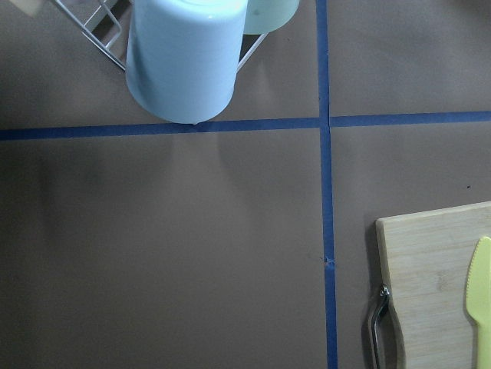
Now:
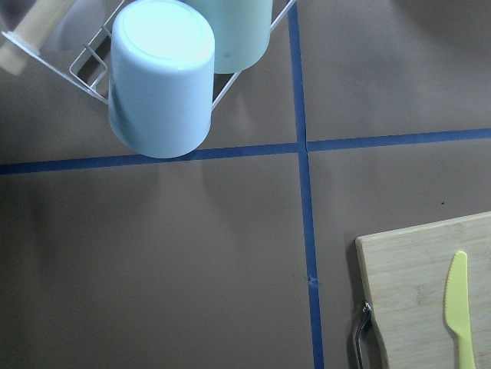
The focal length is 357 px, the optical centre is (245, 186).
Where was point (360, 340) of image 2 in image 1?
[376, 324]
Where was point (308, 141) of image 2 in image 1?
[331, 116]
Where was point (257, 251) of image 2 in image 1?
[273, 230]
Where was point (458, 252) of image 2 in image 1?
[483, 238]
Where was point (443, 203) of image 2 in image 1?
[469, 186]
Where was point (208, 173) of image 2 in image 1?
[224, 146]
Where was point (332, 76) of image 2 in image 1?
[359, 48]
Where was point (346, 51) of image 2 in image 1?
[375, 21]
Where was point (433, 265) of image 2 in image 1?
[456, 250]
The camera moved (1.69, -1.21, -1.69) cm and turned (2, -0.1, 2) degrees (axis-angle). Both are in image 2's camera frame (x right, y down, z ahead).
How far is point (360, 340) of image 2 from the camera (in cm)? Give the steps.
In image 1: (376, 324)
Lens distortion: small
Corrected for the turn = (376, 324) rotated by (-2, 0.1, -2) degrees = (384, 334)
Parallax in x = 384 - 360 = 24 px
Pixels from centre = 384 - 245 = 139 px
Depth = (focal length * move right - pixels from centre * move ahead) / parallax = (357 * 1.69 - 139 * (-1.69)) / 24 = (603.33 - (-234.91)) / 24 = 838.24 / 24 = 34.9 cm
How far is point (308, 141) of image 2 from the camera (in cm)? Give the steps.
In image 1: (331, 116)
Lens distortion: small
Corrected for the turn = (331, 116) rotated by (-2, 0.1, -2) degrees = (329, 126)
Parallax in x = 329 - 308 = 21 px
Pixels from centre = 329 - 245 = 84 px
Depth = (focal length * move right - pixels from centre * move ahead) / parallax = (357 * 1.69 - 84 * (-1.69)) / 21 = (603.33 - (-141.96)) / 21 = 745.29 / 21 = 35.5 cm
